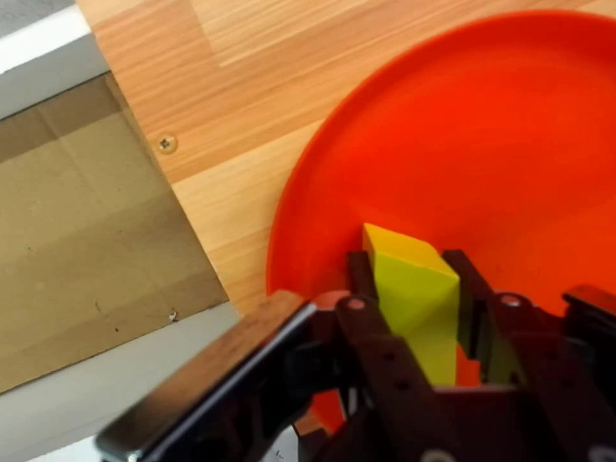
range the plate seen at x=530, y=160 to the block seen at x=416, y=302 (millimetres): 74
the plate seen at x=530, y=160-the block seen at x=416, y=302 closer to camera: block
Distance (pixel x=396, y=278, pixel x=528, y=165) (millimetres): 72
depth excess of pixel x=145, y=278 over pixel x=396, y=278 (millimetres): 148
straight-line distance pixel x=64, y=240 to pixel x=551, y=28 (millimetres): 269
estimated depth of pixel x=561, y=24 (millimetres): 149
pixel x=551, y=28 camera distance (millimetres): 151
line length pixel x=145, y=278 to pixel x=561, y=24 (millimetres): 254
